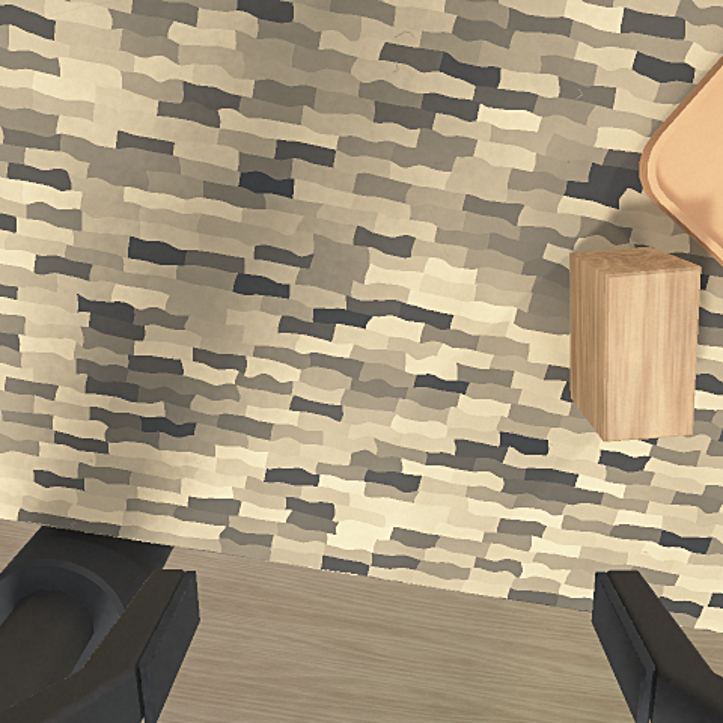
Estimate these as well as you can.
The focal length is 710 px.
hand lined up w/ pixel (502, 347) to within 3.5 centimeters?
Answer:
No
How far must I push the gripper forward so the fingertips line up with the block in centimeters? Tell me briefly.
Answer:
About 22.3 centimeters.
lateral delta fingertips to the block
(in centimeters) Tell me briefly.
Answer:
Approximately 11.5 centimeters to the right.
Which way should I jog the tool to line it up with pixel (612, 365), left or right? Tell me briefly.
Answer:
Right, judging by the image.
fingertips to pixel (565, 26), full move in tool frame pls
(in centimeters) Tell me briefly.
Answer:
Pixel (565, 26) is 8.7 centimeters to the right, 14.1 centimeters up and 28.5 centimeters forward.
